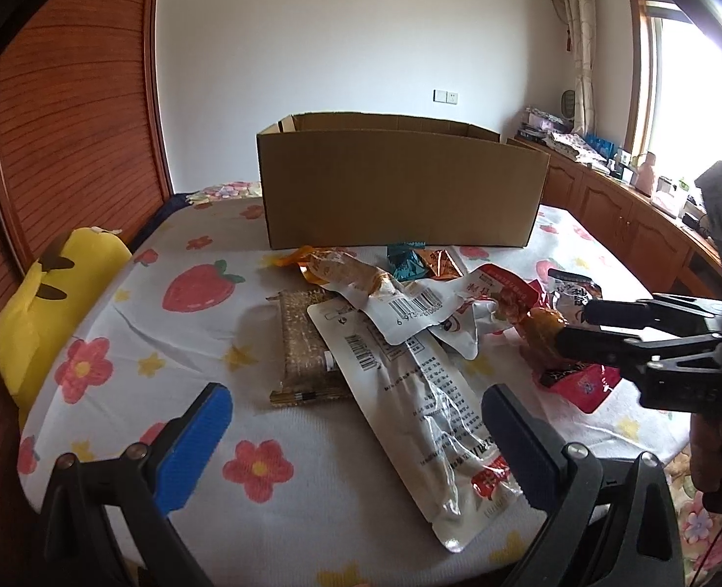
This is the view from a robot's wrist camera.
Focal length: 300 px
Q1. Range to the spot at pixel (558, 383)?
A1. ~15.5 cm

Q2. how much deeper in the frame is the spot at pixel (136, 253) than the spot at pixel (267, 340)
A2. ~9.3 cm

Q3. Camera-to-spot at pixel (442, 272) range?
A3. ~25.5 cm

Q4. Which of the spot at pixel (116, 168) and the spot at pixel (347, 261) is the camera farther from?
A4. the spot at pixel (116, 168)

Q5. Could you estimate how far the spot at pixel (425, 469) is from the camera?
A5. ~12.2 cm

